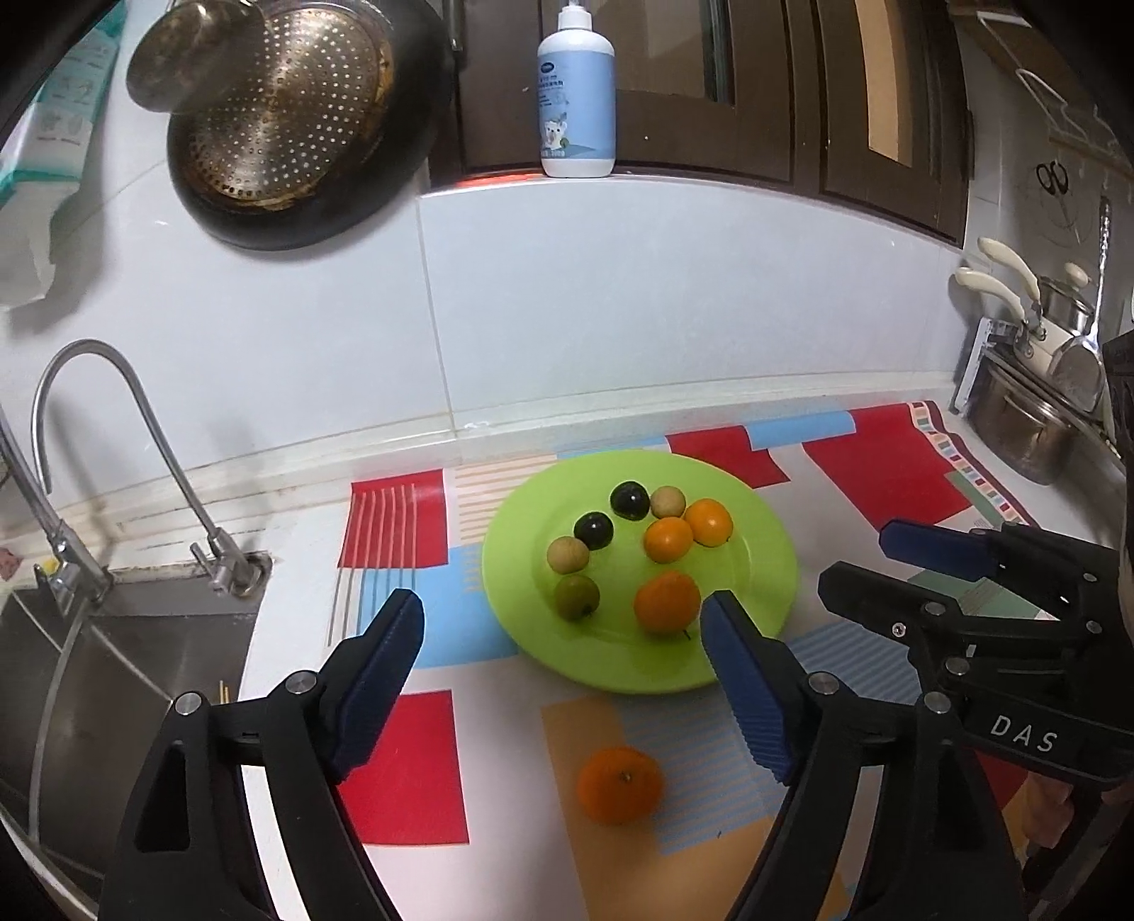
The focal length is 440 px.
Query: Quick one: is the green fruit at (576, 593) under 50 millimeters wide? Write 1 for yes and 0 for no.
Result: 1
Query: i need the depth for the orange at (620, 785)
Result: 159 millimeters
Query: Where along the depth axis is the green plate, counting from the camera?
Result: 238 millimeters
